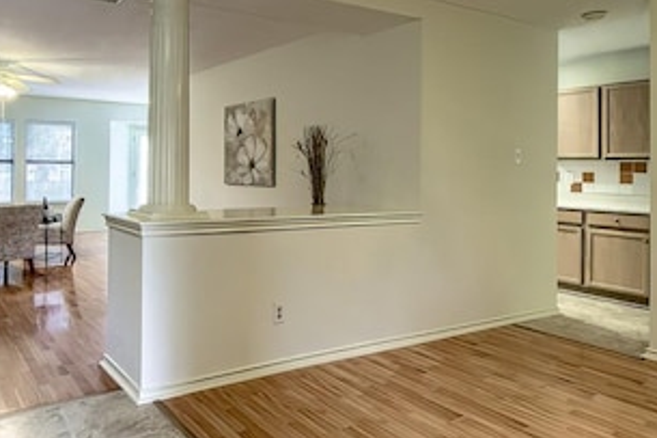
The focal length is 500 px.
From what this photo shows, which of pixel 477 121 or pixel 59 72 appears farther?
pixel 59 72

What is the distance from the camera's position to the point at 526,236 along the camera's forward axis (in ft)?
16.4

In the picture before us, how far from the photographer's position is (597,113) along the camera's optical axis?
20.1 feet

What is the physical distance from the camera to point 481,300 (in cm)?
469

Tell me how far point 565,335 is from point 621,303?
1489mm

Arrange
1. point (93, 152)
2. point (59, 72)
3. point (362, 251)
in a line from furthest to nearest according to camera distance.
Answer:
1. point (93, 152)
2. point (59, 72)
3. point (362, 251)

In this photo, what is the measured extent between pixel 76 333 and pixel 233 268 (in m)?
1.59

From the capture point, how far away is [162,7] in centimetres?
266

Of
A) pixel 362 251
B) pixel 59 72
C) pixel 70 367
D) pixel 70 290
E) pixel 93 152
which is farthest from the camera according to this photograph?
pixel 93 152

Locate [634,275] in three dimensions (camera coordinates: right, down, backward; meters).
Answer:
(2.63, 0.43, -5.76)

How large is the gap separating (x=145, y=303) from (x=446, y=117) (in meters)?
2.69

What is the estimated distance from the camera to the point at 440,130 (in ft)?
13.6

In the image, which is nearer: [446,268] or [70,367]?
[70,367]

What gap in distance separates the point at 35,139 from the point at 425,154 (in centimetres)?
681

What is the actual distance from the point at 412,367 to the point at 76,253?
16.1 feet

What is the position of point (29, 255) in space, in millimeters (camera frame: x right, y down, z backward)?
(-3400, 450, -5157)

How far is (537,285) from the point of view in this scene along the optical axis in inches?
204

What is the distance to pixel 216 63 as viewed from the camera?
6.01 metres

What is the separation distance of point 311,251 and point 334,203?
1.34 meters

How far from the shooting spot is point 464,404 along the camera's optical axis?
128 inches

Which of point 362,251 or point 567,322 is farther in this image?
point 567,322

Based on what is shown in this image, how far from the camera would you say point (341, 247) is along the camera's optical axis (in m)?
3.67

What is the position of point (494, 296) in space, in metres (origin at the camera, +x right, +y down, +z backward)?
(1.22, 0.57, -4.79)
